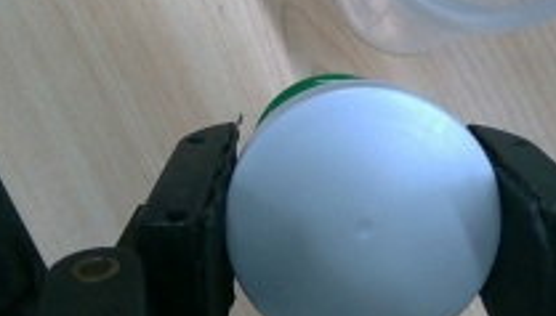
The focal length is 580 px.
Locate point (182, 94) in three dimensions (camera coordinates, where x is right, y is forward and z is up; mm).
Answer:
(-38, 234, 26)

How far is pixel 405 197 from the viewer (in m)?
0.076

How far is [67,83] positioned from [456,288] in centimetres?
19.6

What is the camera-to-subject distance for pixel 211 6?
232 millimetres

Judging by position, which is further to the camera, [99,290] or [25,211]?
[25,211]

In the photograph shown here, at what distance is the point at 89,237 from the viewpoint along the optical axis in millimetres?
237

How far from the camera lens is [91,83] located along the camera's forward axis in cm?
23.4

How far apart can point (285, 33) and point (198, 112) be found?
0.157 ft

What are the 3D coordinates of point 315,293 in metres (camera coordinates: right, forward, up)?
(0.005, 0.078, -0.018)

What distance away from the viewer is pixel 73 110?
0.770 ft

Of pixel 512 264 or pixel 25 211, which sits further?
pixel 25 211

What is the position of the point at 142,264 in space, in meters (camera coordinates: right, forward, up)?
(-0.016, 0.070, -0.013)

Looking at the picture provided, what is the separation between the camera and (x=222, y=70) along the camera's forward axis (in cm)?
23.3

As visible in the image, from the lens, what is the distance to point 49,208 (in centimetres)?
23.7

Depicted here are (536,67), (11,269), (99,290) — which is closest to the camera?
(99,290)

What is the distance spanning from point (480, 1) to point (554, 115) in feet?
0.184

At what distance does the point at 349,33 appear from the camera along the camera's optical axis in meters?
0.231

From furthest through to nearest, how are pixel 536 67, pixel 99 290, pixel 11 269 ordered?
pixel 11 269
pixel 536 67
pixel 99 290

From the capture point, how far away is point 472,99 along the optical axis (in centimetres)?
23.2

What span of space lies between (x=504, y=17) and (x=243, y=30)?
10.6 cm

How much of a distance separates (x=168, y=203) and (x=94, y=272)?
1.2 centimetres

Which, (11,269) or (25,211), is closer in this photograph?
(25,211)

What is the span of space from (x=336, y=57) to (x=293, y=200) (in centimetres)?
16.3
